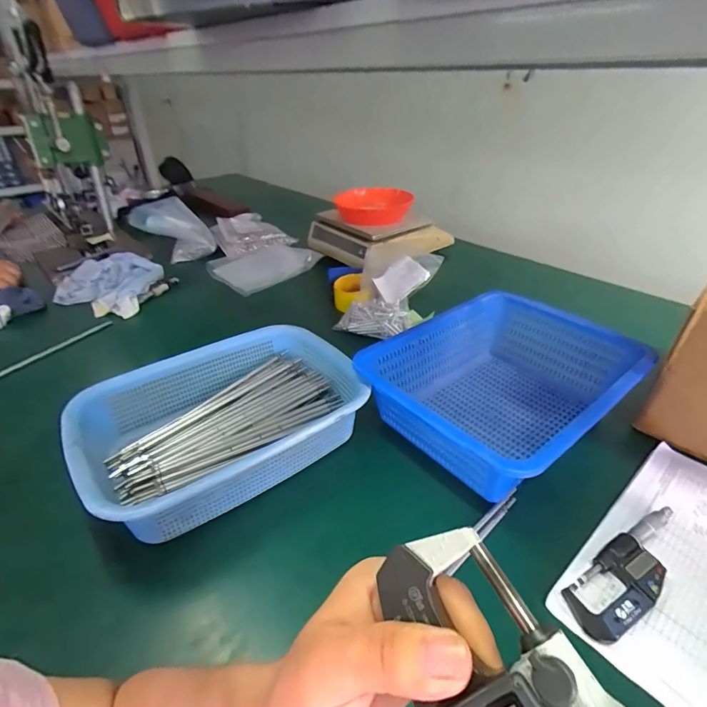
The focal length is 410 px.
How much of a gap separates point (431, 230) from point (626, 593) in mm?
853

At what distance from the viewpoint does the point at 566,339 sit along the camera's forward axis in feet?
2.09

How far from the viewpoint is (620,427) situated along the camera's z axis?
608mm

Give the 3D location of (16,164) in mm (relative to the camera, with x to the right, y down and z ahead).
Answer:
(-1565, -878, 1906)

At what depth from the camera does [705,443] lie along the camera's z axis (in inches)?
20.53

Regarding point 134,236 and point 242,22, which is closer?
point 242,22

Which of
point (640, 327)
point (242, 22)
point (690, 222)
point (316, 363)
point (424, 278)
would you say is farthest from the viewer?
point (690, 222)

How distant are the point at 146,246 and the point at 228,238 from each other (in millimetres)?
197

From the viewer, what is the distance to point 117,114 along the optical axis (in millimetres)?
2027

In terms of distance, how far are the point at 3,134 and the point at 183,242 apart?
148.4 centimetres

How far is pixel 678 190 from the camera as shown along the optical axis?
3.985 ft

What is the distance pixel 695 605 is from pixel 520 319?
41.7 centimetres

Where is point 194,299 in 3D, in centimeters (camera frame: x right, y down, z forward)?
(-35.7, -12.1, 92.1)

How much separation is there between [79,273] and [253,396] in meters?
0.60

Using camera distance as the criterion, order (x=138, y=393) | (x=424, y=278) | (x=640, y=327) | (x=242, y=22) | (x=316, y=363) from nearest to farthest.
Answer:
(x=242, y=22), (x=138, y=393), (x=316, y=363), (x=424, y=278), (x=640, y=327)

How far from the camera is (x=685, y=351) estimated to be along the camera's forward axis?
1.634 feet

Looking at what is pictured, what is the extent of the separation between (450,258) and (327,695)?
1114 millimetres

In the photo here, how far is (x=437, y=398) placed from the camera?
632 millimetres

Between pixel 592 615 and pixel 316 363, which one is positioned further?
pixel 316 363

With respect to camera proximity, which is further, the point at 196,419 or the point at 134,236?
the point at 134,236

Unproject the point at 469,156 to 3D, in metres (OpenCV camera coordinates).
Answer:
(0.551, -0.938, 1.948)

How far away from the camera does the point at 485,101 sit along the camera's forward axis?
166.7 centimetres

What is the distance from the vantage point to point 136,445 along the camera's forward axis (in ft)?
1.67
